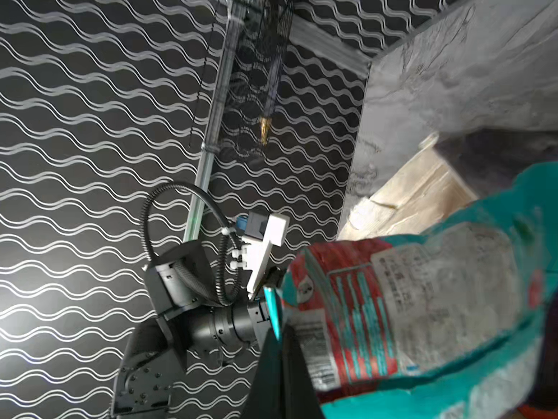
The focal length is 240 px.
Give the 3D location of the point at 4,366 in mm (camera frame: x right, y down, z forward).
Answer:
(-516, 276, 464)

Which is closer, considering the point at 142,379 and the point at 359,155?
the point at 142,379

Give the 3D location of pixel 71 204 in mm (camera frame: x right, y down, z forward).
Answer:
(-415, -10, 487)

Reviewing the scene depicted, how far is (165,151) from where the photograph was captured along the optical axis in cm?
54.7

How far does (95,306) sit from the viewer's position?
51.4cm

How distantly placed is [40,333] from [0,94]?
16.73 inches

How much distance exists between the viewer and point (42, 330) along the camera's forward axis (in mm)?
483

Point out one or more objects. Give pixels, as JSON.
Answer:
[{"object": "teal snack packet", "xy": [433, 299]}]

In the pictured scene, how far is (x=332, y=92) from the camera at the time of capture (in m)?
0.709

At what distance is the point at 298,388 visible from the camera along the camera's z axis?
65mm

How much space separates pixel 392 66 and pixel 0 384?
1040mm

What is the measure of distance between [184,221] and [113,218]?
142mm

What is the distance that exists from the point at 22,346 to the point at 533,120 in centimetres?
92.5

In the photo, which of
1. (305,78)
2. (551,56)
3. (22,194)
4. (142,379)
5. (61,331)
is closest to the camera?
(142,379)

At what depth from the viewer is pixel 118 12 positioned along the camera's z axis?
0.495m

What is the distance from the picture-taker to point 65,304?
1.624ft

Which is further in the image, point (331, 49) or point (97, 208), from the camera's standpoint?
point (331, 49)

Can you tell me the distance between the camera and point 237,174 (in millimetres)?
618
